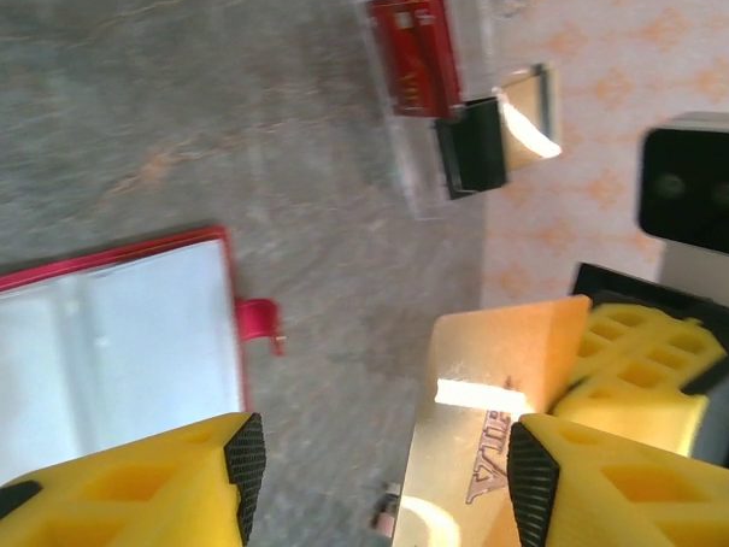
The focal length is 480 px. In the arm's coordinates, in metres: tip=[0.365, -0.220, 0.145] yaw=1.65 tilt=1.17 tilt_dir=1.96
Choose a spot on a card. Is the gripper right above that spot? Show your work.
Card: at (482, 433)
Going straight down, the gripper lands at: (19, 349)
Offset right in the image ≈ 0.021 m
Offset up in the image ≈ -0.007 m
Image right, in the arm's axes = (cos(yaw), sin(yaw)) = (cos(1.65), sin(1.65)) = (-0.079, 0.997)
Image up, in the arm's axes = (-sin(yaw), cos(yaw)) = (-0.997, -0.079)
Move = offset right × image right + offset up × image up = 0.021 × (-0.079, 0.997) + (-0.007) × (-0.997, -0.079) = (0.005, 0.021) m
Goal = tip + move = (0.365, -0.220) + (0.005, 0.021) = (0.370, -0.199) m
Distance to move = √(0.005² + 0.021²) = 0.022 m
Lined up (within 0.02 m)? 0.022 ≥ 0.02, so no
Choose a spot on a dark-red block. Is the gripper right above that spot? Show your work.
Dark-red block: at (413, 43)
Going straight down, the gripper lands at: (19, 349)
Offset right in the image ≈ 0.257 m
Offset up in the image ≈ 0.145 m
Image right, in the arm's axes = (cos(yaw), sin(yaw)) = (cos(1.65), sin(1.65)) = (-0.079, 0.997)
Image up, in the arm's axes = (-sin(yaw), cos(yaw)) = (-0.997, -0.079)
Move = offset right × image right + offset up × image up = 0.257 × (-0.079, 0.997) + 0.145 × (-0.997, -0.079) = (-0.165, 0.245) m
Goal = tip + move = (0.365, -0.220) + (-0.165, 0.245) = (0.200, 0.025) m
Distance to move = √((-0.165)² + 0.245²) = 0.295 m
Lined up (within 0.02 m)? 0.295 ≥ 0.02, so no
